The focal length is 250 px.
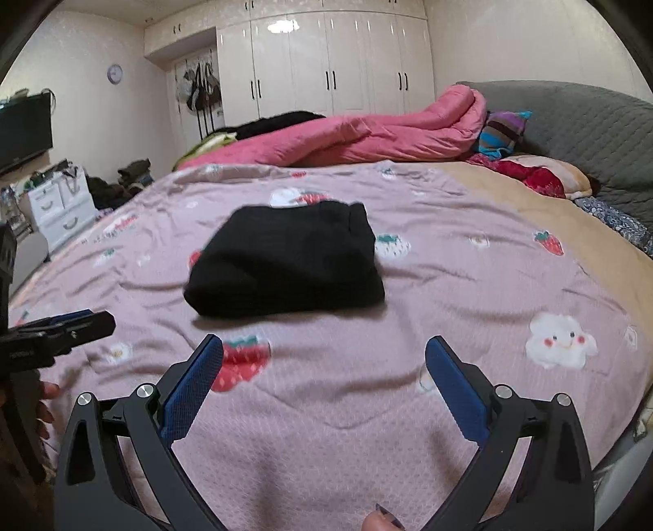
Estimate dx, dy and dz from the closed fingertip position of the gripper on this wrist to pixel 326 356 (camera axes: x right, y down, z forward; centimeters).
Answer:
(0.0, 3.0, 5.2)

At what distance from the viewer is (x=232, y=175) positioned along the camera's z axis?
2.492ft

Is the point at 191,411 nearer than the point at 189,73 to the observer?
Yes

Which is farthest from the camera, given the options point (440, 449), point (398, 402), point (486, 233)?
point (486, 233)

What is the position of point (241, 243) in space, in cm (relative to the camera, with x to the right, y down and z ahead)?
(-8.4, -2.6, 24.2)

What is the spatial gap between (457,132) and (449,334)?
4.281 feet

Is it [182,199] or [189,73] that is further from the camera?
[189,73]

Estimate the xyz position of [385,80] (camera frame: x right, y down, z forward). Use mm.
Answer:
(658, -2042, 2094)

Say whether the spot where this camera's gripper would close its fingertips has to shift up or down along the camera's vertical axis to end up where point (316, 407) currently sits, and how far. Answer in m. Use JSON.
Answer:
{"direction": "down", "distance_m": 0.054}

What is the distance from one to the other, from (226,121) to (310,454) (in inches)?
116.54

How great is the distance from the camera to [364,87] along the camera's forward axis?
2.149m

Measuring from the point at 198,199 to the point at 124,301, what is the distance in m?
0.434

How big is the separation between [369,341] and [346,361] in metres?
0.028

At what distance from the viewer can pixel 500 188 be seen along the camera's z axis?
635 mm

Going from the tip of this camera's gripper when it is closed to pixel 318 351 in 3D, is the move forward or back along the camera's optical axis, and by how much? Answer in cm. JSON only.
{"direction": "forward", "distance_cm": 5.7}

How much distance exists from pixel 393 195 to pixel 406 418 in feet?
1.583

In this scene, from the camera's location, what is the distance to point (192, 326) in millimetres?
228

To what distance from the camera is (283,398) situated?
0.502ft

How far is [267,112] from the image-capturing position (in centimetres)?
226.0

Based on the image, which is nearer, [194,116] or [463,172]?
[463,172]

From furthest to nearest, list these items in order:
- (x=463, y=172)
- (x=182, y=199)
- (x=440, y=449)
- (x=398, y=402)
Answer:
(x=463, y=172)
(x=182, y=199)
(x=398, y=402)
(x=440, y=449)

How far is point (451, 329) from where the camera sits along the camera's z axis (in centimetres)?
18.0

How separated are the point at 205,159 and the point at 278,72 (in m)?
1.918

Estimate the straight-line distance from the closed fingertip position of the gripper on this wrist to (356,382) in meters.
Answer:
0.053

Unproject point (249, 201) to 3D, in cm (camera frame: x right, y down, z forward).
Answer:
(-18.5, -16.4, 57.9)

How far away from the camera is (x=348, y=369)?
16.8 centimetres

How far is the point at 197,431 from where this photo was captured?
0.127m
